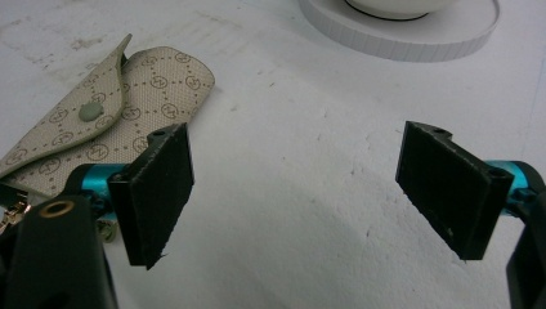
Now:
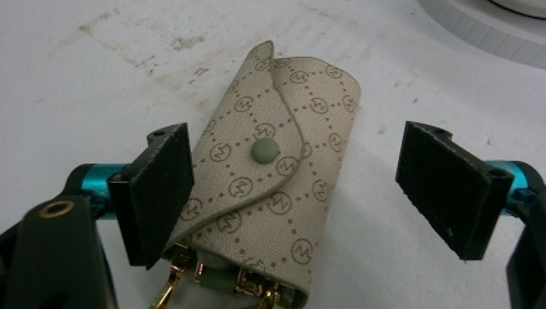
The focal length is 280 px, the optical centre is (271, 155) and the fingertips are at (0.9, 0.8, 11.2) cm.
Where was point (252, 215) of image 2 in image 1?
[70, 161]
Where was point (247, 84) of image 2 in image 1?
[101, 66]
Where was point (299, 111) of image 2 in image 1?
[138, 86]
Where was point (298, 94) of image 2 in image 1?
[142, 73]
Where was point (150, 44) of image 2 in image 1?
[51, 44]
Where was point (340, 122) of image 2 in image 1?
[178, 96]
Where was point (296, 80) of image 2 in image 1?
[146, 63]
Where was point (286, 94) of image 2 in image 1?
[133, 74]
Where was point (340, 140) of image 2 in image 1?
[175, 110]
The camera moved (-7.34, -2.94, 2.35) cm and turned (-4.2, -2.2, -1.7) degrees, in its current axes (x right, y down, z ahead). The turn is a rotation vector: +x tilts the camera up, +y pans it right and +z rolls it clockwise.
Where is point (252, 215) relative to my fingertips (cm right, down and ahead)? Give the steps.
Same point in image 1: (70, 161)
Lens distortion: small
Corrected for the turn = (70, 161) rotated by (4.2, 2.2, 1.7) degrees = (86, 135)
Disparity in x = 86 - 252 = -166 px
Pixels from centre = 86 - 271 = -185 px
Depth = (focal length * move right - pixels from centre * move ahead) / disparity = (280 * (-7.34) - (-185) * 2.35) / (-166) = (-2055.2 - (-434.75)) / (-166) = -1620.45 / (-166) = 9.8 cm
Right of the camera = (x - centre x) * depth / focal length = (252 - 271) * 9.8 / 280 = -0.7 cm
Down from the camera = (y - centre y) * depth / focal length = (215 - 155) * 9.8 / 280 = 2.1 cm
Offset = (right, down, depth) - fingertips = (-0.7, 2.1, 9.8) - (0.9, 0.8, 11.2) = (-1.6, 1.3, -1.4) cm
Would the fingertips close on that exact spot? yes
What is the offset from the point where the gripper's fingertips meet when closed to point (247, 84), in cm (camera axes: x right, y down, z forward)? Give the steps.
Same point in image 1: (101, 66)
Lens distortion: small
Corrected for the turn = (101, 66) rotated by (4.2, 2.2, 1.7) degrees = (114, 40)
Disparity in x = 114 - 247 = -133 px
Pixels from centre = 114 - 271 = -157 px
Depth = (focal length * move right - pixels from centre * move ahead) / disparity = (280 * (-7.34) - (-157) * 2.35) / (-133) = (-2055.2 - (-368.95)) / (-133) = -1686.25 / (-133) = 12.7 cm
Right of the camera = (x - centre x) * depth / focal length = (247 - 271) * 12.7 / 280 = -1.1 cm
Down from the camera = (y - centre y) * depth / focal length = (84 - 155) * 12.7 / 280 = -3.2 cm
Offset = (right, down, depth) - fingertips = (-1.1, -3.2, 12.7) - (0.9, 0.8, 11.2) = (-2.0, -4.0, 1.5) cm
Would the fingertips close on that exact spot? no
